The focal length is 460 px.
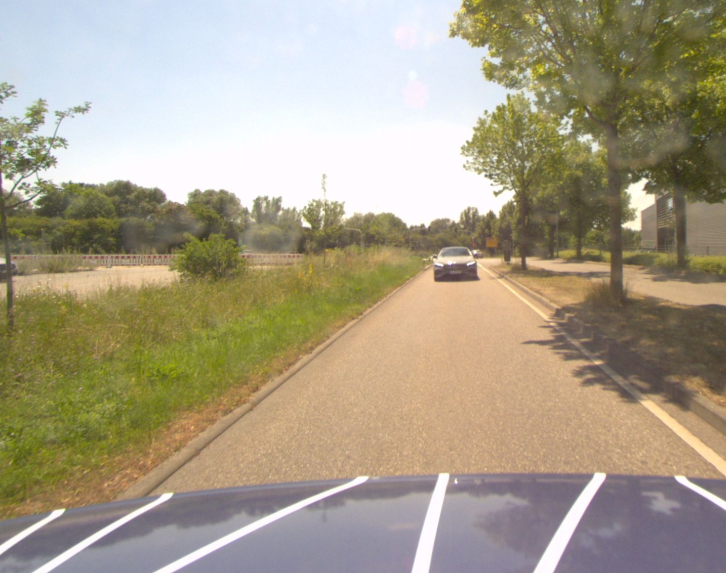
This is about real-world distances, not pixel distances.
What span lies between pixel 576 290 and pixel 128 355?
1024 centimetres

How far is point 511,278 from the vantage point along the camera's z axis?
1686 centimetres

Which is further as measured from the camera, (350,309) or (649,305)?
(350,309)

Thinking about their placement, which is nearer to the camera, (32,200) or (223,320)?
(32,200)

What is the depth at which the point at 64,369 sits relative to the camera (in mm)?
6074

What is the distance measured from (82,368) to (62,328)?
3.27m

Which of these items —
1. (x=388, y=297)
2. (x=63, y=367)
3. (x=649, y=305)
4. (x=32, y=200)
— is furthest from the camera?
(x=388, y=297)

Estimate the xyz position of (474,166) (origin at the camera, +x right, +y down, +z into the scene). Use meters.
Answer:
(5.81, -6.11, 22.41)

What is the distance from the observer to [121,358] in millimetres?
6743

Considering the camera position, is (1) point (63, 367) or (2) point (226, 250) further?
(2) point (226, 250)

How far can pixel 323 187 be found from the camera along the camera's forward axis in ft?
70.8

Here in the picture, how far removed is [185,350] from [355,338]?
2712 mm

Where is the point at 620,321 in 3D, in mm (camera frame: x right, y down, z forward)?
(4308, 615, 7088)

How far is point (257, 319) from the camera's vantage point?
9762 mm

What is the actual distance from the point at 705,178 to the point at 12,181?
64.7 feet

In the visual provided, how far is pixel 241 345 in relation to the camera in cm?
771

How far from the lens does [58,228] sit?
81830 mm

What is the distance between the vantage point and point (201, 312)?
360 inches

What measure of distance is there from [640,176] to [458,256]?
9.83m

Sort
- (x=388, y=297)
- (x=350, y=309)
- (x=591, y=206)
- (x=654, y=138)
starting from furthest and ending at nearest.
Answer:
(x=591, y=206)
(x=654, y=138)
(x=388, y=297)
(x=350, y=309)

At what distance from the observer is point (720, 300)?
9318mm

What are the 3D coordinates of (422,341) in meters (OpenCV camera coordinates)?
(1.07, 0.91, 7.68)

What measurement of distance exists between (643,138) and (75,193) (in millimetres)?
20885
